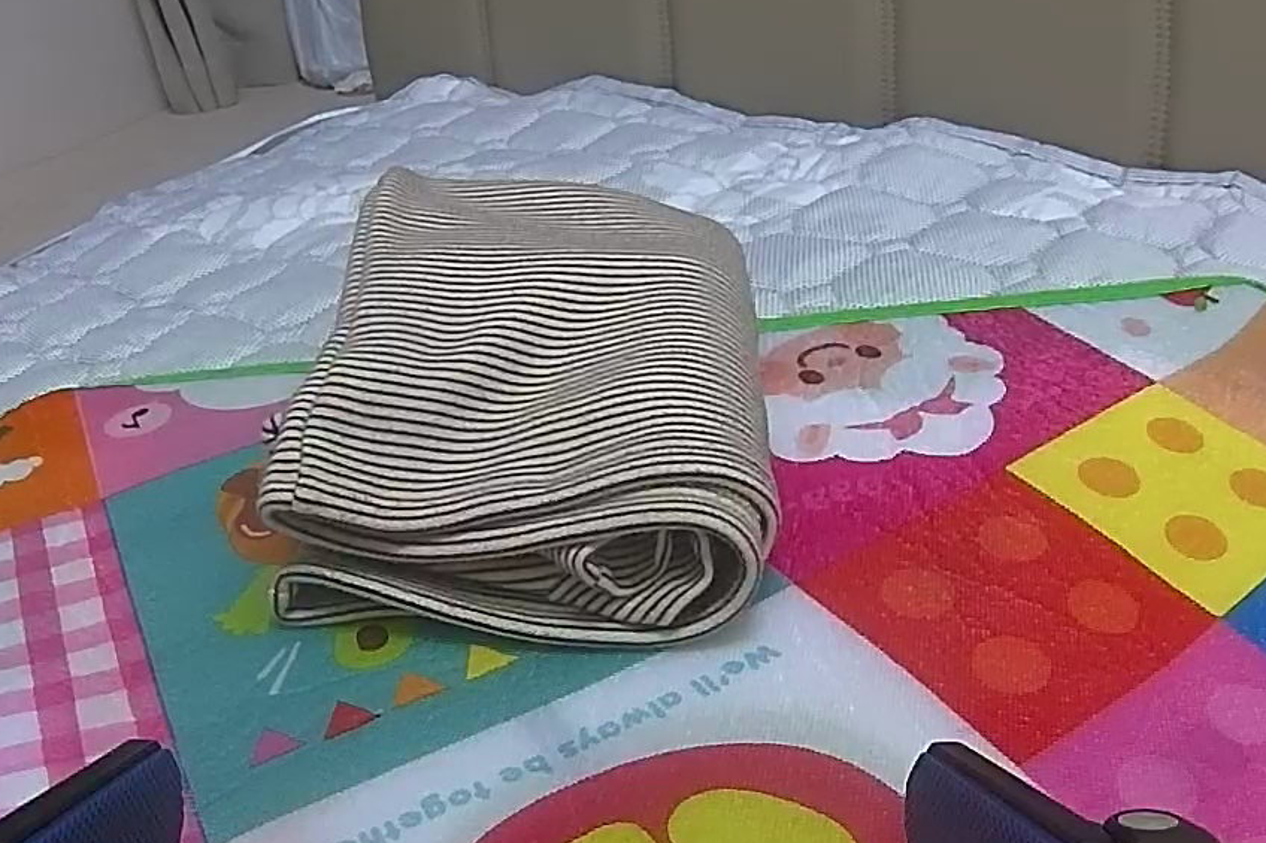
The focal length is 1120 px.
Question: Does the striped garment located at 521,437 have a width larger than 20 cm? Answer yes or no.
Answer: no

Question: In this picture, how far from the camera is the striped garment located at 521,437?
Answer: That's 34.0 cm.

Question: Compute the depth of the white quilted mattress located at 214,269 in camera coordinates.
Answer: 65.5 cm.

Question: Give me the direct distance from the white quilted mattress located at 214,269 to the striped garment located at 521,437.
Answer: Looks like 39.0 cm.

